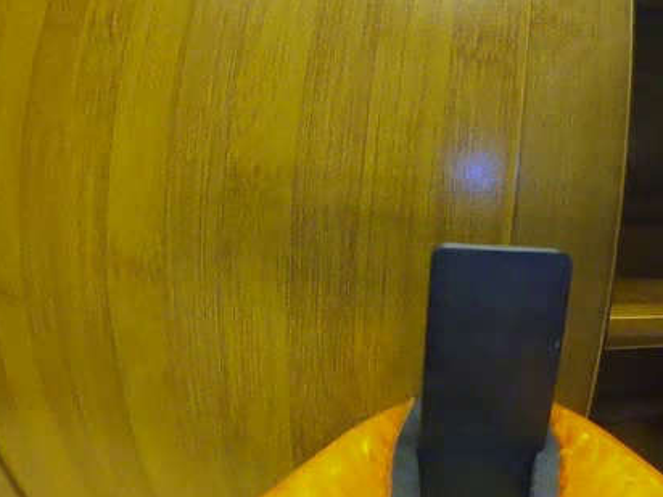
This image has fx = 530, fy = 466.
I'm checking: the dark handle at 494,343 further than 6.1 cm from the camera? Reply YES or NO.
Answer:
YES
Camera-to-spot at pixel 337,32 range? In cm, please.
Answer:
13.1 cm
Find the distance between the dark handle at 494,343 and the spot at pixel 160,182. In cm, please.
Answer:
10.5 cm
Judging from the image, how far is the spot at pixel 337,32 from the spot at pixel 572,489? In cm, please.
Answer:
14.3 cm
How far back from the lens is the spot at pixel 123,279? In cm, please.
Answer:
15.6 cm
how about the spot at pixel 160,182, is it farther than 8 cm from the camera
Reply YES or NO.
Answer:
YES
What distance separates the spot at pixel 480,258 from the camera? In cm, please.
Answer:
10.8 cm
